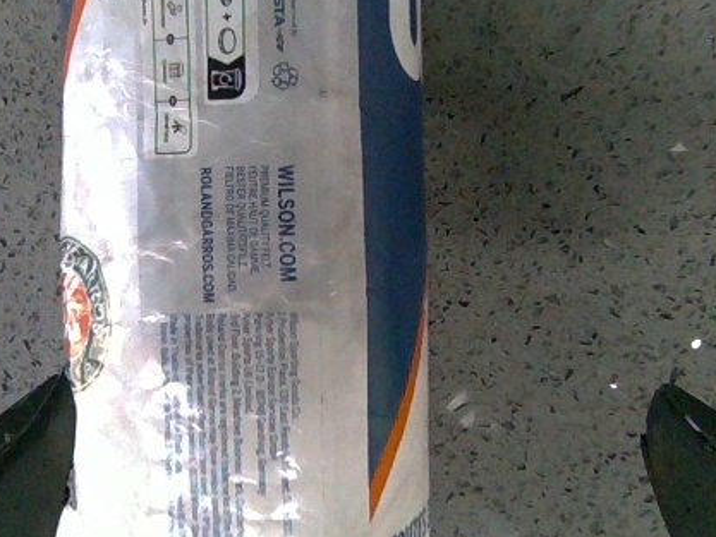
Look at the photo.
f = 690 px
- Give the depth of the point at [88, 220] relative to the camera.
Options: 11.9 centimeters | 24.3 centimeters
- 11.9 centimeters
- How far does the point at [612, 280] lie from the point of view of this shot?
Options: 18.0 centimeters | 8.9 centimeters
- 18.0 centimeters
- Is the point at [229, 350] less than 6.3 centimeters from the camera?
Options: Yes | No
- No
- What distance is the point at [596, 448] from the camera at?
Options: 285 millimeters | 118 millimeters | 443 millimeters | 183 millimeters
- 183 millimeters
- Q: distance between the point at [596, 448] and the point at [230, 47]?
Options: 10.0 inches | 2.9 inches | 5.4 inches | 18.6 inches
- 5.4 inches
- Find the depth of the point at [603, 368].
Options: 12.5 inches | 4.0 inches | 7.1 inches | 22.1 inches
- 7.1 inches
